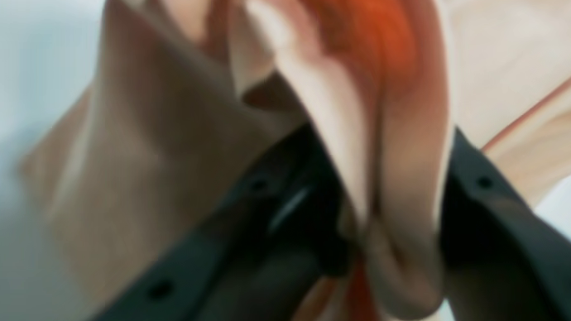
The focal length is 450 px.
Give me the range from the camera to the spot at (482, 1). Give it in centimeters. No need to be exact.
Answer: 19 centimeters
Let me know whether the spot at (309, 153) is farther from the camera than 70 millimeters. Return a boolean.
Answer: true
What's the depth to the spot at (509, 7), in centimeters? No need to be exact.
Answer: 19 centimeters
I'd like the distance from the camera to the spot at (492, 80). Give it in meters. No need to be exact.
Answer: 0.19 meters
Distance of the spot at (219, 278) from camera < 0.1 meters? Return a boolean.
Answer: true
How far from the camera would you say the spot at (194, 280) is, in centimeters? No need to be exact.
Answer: 7 centimeters
